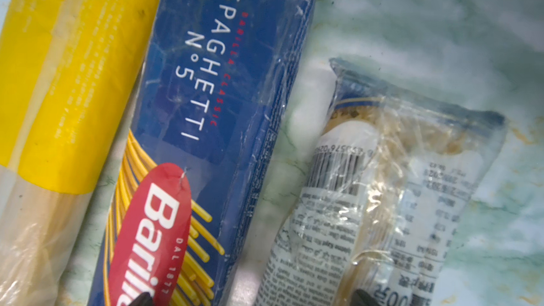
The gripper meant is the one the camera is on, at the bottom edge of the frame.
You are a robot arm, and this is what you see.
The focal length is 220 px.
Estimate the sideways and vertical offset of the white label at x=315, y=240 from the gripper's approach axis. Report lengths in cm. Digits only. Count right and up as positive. [3.2, 2.1]
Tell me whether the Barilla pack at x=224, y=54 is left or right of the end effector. left
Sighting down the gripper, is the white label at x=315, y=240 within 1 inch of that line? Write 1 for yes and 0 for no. 0
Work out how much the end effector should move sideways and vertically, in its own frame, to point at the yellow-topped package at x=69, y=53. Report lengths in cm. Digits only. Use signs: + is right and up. [-9.6, 9.3]
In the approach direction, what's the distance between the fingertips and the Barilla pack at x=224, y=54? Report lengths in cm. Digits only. 5.4
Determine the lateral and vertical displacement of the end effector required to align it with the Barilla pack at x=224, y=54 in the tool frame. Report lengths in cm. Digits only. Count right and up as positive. [-1.0, 9.2]
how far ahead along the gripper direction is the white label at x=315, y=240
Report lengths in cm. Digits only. 1.6
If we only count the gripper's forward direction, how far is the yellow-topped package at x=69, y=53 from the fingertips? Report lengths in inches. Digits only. 2.8
